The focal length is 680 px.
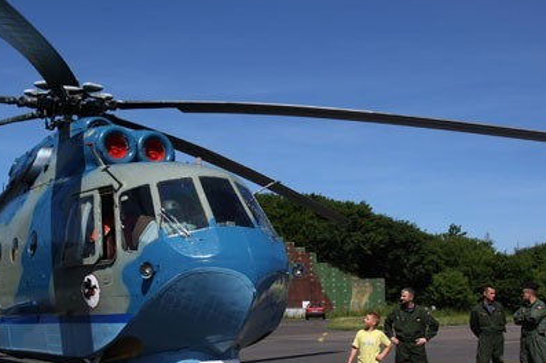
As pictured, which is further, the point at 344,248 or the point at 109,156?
the point at 344,248

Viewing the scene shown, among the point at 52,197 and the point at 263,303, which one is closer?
the point at 263,303

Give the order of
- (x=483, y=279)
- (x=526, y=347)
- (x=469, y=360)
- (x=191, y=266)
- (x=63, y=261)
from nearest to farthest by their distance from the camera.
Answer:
(x=191, y=266) < (x=63, y=261) < (x=526, y=347) < (x=469, y=360) < (x=483, y=279)

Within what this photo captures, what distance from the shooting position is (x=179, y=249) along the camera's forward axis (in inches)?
286

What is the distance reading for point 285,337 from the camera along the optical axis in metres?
30.2

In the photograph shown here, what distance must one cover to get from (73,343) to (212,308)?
216 cm

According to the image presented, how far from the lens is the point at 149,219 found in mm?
7656

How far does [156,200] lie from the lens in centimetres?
775

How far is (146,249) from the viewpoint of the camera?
24.4ft

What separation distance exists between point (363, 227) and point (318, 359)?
2368 inches

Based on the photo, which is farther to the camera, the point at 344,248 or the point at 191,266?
the point at 344,248

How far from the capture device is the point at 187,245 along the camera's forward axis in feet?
23.9

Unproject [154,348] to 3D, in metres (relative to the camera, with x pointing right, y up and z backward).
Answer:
(-1.35, -1.91, -7.67)

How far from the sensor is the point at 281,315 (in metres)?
8.15

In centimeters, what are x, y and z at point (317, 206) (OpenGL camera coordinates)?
(68, -40, -1067)

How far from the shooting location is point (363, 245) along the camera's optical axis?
77485 millimetres

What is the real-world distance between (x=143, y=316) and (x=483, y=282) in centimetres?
7517

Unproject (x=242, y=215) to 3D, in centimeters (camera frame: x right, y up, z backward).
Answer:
(-36, -39, -791)

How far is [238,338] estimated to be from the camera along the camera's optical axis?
25.1 feet

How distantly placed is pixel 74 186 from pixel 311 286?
178ft

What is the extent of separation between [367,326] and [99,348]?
3.76 m

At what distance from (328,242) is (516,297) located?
20.9m

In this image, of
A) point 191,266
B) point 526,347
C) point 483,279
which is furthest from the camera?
point 483,279
